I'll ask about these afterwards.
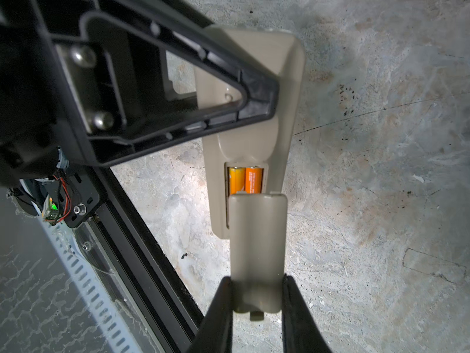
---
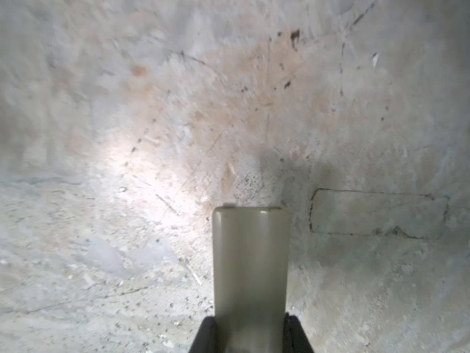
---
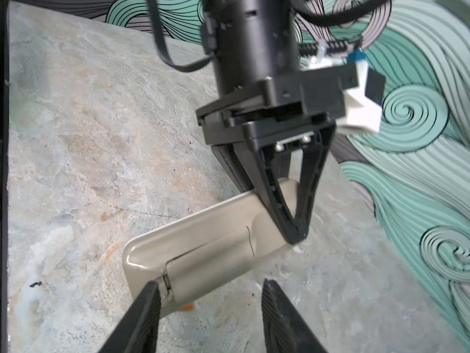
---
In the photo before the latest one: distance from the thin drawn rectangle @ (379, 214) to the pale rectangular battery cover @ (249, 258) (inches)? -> 2.3
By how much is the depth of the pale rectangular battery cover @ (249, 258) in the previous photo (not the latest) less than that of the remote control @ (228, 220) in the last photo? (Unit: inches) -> 2.7
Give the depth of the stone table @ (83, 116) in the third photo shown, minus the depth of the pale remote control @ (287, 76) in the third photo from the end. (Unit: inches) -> 11.4
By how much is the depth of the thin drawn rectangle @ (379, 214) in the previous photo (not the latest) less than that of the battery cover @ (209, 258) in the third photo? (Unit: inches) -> 1.3
